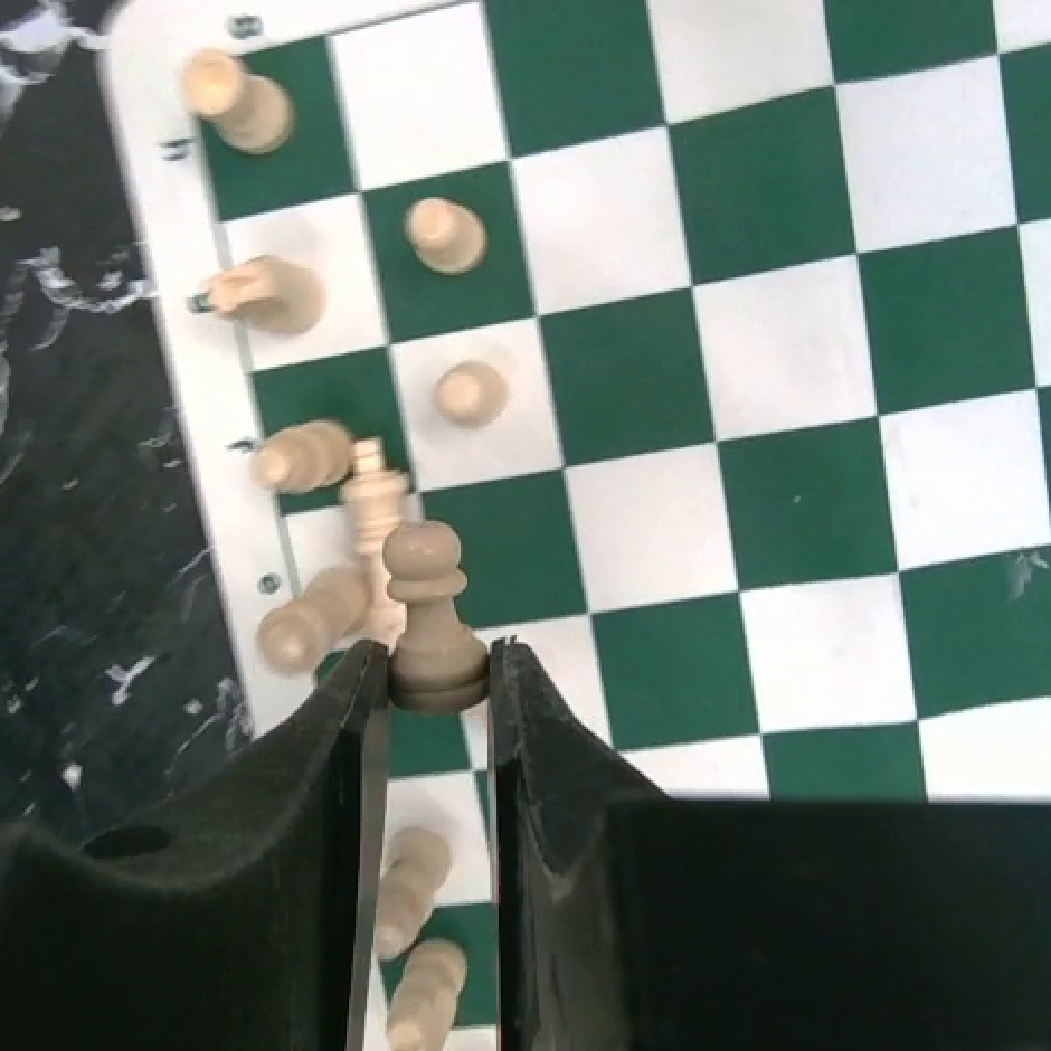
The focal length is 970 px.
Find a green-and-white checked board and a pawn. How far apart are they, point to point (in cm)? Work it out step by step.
Green-and-white checked board: pixel (938, 504), depth ~ 22.7 cm
Pawn: pixel (437, 665), depth ~ 14.0 cm
Difference in the image plane ~ 11.6 cm
Depth difference = 22.7 - 14.0 = 8.7 cm
Distance = sqrt(difference in the image plane**2 + depth difference**2) = sqrt(11.6**2 + 8.7**2) = 14.5 cm
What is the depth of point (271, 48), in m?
0.23
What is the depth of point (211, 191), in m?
0.24
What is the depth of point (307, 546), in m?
0.25
